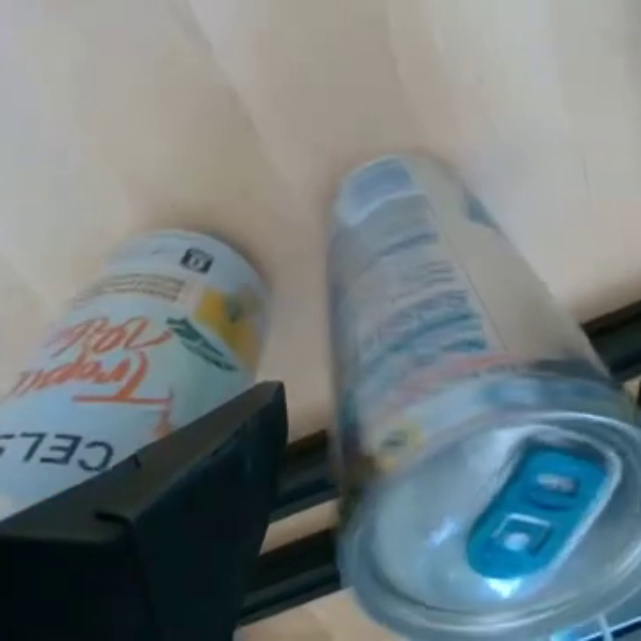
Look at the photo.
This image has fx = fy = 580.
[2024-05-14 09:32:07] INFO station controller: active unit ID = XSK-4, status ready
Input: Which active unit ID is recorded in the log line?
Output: The recorded active unit ID is XSK-4.
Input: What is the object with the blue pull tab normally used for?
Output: It is normally used for holding a beverage.
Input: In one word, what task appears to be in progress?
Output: Grasping
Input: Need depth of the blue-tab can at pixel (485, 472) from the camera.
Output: Its depth is about 9.0 cm.
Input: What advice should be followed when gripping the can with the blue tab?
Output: Grip gently to avoid denting.
